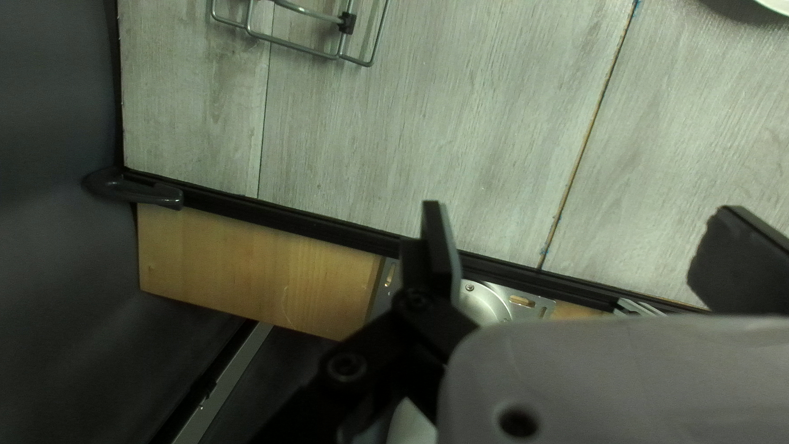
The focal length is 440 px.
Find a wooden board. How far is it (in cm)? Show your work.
Location: (286, 279)
Opposite edges: (139, 242), (369, 300)
Apparent size = √((369 - 139)² + (300 - 242)²) = 237 px
Physical size ≈ 28.4 cm
Distance = focal length · physical size / apparent size = 440 · 28.4 / 237 = 52.7 cm
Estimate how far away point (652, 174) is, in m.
0.410
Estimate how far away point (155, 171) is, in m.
0.490
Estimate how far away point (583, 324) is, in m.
0.080
